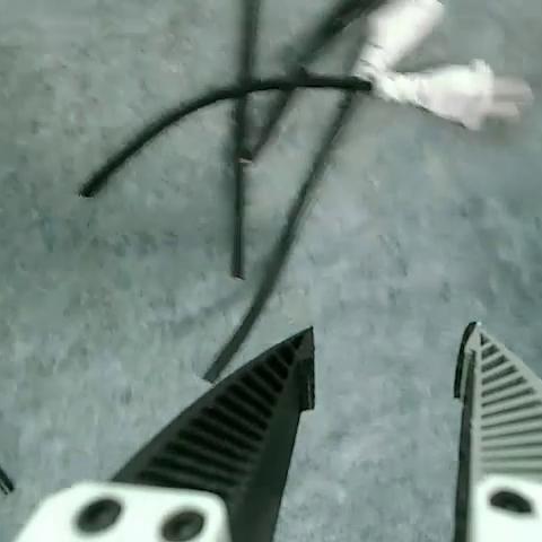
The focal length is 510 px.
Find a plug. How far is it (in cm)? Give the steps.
Location: (463, 95)
Opposite edges: (442, 118), (460, 65)
Size in pixels = √((460 - 442)² + (118 - 65)²) = 56 px
Physical size ≈ 2.1 cm
Depth = focal length × physical size / size in pixels = 510 × 2.1 / 56 = 19.1 cm
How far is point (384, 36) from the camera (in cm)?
18.8
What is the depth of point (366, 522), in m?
0.203
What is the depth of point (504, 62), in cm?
19.6
